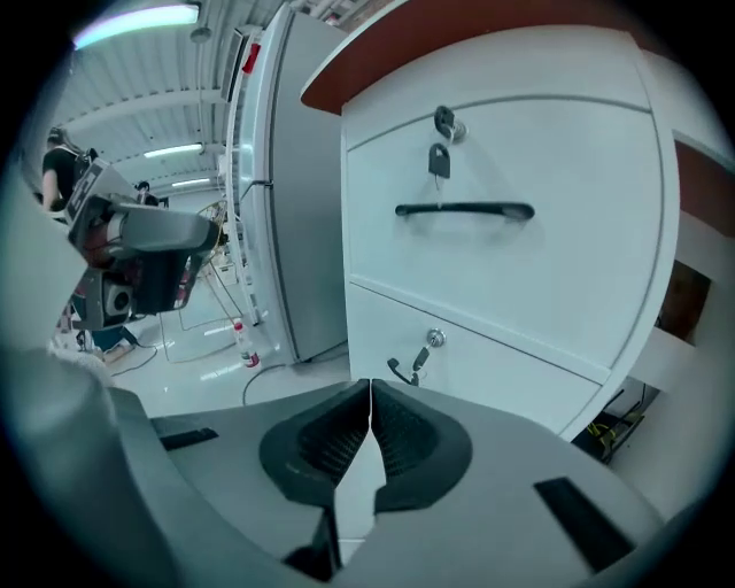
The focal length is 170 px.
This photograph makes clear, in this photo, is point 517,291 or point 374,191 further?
point 374,191

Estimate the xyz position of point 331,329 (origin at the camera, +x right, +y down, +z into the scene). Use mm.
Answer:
(-183, 154, 734)

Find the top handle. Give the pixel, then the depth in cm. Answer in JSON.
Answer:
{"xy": [466, 209], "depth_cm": 11.2}

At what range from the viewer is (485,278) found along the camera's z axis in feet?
0.391

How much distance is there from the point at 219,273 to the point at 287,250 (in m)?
1.726

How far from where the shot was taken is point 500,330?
11.7 centimetres

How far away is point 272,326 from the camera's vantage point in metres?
0.591

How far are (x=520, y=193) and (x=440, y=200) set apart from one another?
0.205ft

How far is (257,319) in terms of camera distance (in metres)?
0.942

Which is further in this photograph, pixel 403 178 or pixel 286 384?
pixel 286 384

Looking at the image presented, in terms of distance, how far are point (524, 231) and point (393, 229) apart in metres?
0.121

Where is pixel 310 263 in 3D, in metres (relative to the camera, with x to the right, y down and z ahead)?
(-0.218, -0.107, 0.575)

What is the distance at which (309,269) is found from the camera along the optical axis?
0.579 metres

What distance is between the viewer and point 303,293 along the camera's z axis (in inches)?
23.30

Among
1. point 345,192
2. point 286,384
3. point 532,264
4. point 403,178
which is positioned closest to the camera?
point 532,264

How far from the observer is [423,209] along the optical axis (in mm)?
136

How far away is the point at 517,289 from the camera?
4.02 inches

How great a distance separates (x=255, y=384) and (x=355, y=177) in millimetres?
751
